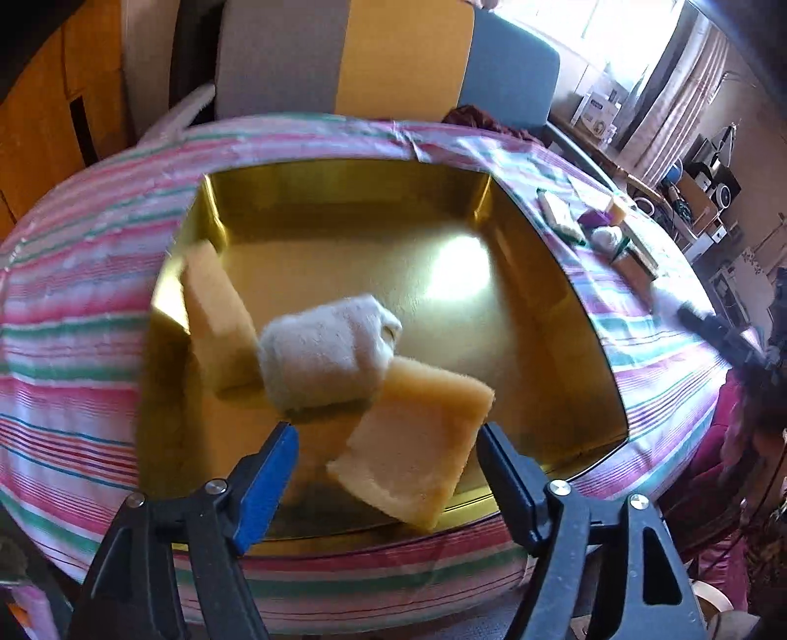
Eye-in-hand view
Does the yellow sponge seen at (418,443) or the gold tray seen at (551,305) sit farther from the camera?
The gold tray
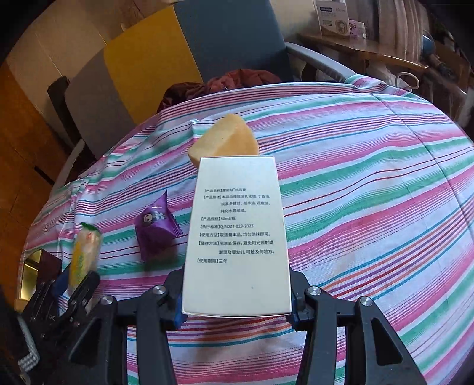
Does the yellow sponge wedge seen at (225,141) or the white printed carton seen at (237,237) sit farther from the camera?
The yellow sponge wedge
